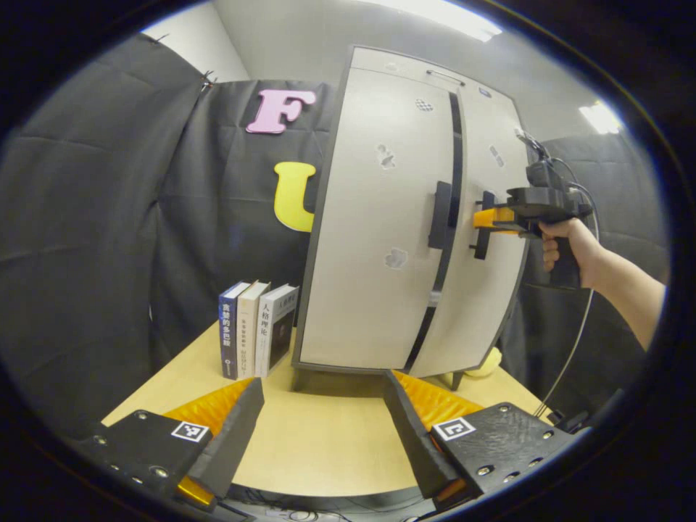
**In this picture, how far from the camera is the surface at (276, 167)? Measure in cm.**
roughly 87.4 centimeters

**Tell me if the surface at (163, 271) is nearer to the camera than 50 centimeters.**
no

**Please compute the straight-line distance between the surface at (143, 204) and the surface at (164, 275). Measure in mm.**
roughly 372 millimeters

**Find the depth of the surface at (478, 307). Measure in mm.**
roughly 490 millimeters

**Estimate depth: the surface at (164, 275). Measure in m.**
roughly 0.790 meters

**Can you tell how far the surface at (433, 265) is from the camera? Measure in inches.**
roughly 19.3 inches

